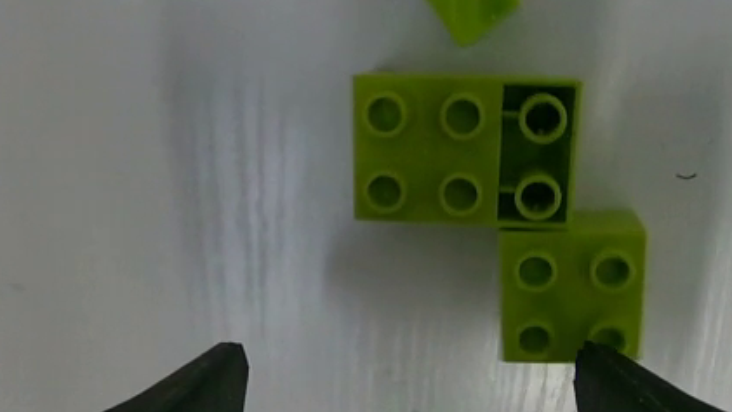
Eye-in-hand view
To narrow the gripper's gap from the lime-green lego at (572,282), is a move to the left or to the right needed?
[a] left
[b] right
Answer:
b
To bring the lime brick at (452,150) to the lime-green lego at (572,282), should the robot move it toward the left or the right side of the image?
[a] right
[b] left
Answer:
a
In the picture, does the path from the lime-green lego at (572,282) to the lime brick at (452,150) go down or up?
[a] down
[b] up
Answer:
b
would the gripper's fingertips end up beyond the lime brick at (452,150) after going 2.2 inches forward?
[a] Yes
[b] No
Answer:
a
